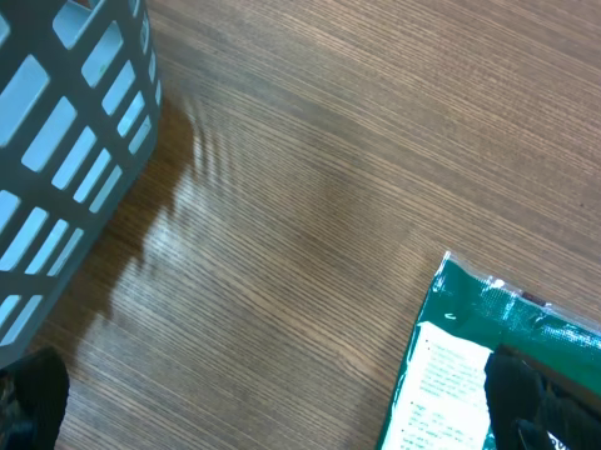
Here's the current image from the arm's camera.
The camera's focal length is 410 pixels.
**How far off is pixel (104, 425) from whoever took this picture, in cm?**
Estimated at 22.1 cm.

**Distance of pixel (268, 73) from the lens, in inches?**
It's roughly 11.2 in from the lens.

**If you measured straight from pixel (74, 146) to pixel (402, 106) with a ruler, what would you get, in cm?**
roughly 21.5 cm

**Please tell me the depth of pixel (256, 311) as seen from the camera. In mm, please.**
Close to 244 mm.

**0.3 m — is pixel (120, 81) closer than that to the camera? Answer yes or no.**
Yes

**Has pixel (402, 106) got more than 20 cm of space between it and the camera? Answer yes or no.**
Yes

